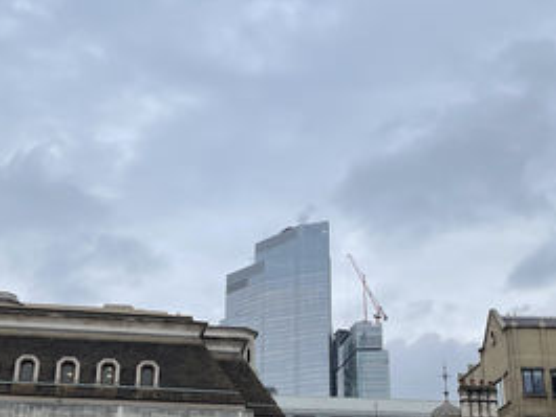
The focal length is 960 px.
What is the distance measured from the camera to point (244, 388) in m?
58.1

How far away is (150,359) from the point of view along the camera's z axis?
5647 centimetres

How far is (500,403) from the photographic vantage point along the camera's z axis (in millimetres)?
66421

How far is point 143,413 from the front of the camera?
52866 mm

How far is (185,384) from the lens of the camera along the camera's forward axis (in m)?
55.4

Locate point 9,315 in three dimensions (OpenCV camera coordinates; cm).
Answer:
(-1598, 641, 5737)

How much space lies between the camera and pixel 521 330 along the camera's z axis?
6590cm

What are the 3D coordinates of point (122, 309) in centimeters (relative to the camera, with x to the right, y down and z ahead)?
(-1022, 668, 6332)

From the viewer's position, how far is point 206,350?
192ft

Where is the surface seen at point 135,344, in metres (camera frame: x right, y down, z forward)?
(-8.57, 8.23, 57.67)

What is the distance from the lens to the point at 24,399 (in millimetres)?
52084

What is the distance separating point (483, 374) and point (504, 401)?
5.33 metres

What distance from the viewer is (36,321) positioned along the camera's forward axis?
57571mm
